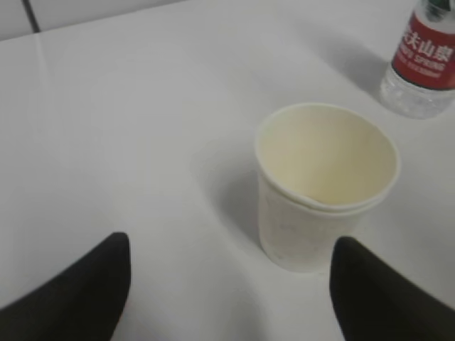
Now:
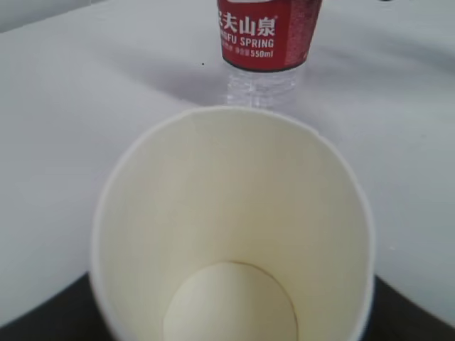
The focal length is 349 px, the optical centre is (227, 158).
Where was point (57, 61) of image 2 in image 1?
[248, 27]
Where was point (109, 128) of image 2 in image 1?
[279, 83]
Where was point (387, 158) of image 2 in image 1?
out of view
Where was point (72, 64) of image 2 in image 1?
[259, 31]
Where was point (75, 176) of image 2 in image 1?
[252, 111]
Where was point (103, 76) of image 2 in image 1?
[280, 44]
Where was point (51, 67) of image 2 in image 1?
[243, 31]
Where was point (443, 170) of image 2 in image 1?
out of view
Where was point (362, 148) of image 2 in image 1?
out of view
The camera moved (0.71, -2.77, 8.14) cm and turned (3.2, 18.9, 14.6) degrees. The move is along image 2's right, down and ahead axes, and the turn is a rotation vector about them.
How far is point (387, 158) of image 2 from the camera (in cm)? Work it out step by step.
Same point in image 1: out of view, so can't triangulate
Depth by eye: about 25.5 cm
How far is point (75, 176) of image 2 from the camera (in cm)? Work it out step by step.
Same point in image 1: (252, 111)
Lens distortion: small
Corrected for the turn = (252, 111) rotated by (-3.2, -18.9, -14.6) degrees = (125, 139)
Disparity in x = 125 - 75 = 50 px
Pixels from centre = 125 - 227 = -102 px
Depth = (focal length * move right - pixels from centre * move ahead) / disparity = (349 * 0.71 - (-102) * 8.14) / 50 = (247.79 - (-830.28)) / 50 = 1078.07 / 50 = 21.6 cm
